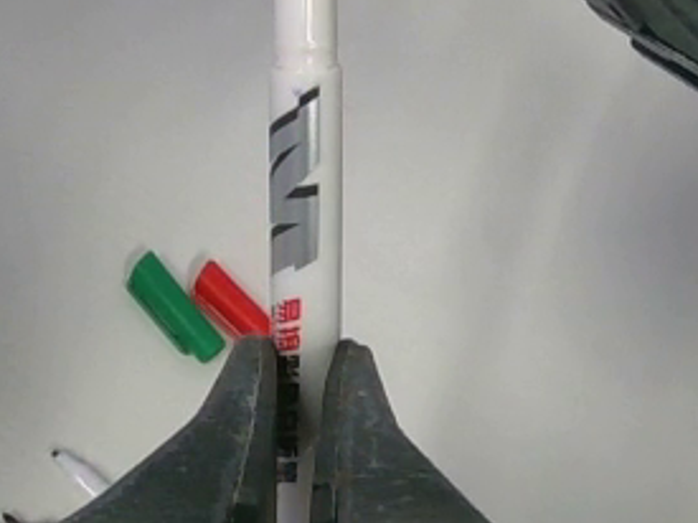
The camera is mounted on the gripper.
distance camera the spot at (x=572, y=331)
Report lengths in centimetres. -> 38.8
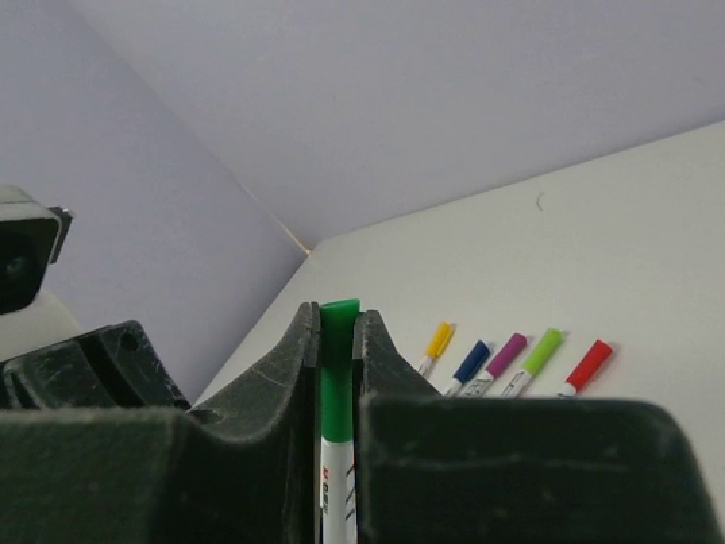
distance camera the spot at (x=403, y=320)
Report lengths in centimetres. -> 59.0
